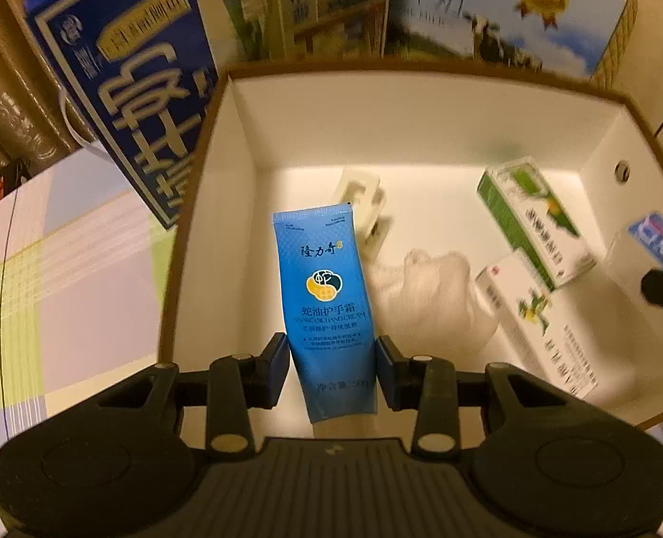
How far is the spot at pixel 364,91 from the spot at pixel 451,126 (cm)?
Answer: 8.1
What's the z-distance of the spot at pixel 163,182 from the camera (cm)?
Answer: 25.0
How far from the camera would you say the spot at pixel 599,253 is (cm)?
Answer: 27.0
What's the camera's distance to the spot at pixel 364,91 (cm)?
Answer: 23.2
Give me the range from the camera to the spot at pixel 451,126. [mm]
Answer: 261
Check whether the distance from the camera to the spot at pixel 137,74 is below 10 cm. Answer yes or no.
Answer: No.
